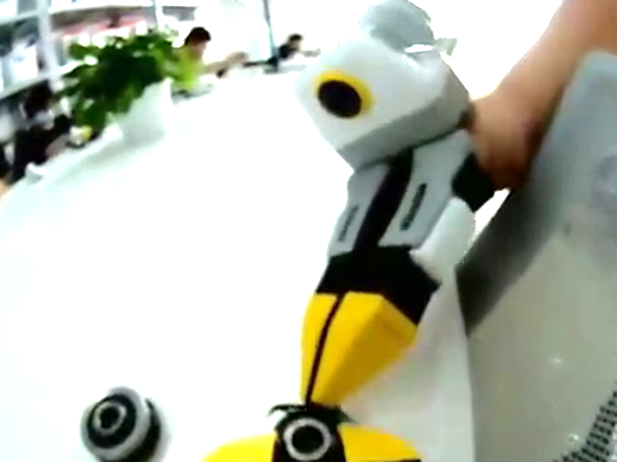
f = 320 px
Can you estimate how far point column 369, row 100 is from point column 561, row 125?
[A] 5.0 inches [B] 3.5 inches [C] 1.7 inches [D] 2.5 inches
[A] 5.0 inches
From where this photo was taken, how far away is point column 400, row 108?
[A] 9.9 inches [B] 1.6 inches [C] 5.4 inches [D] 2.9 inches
[C] 5.4 inches
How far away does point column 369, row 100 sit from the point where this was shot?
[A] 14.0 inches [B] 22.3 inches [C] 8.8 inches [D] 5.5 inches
[D] 5.5 inches
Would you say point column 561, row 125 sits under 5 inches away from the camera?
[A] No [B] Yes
[A] No
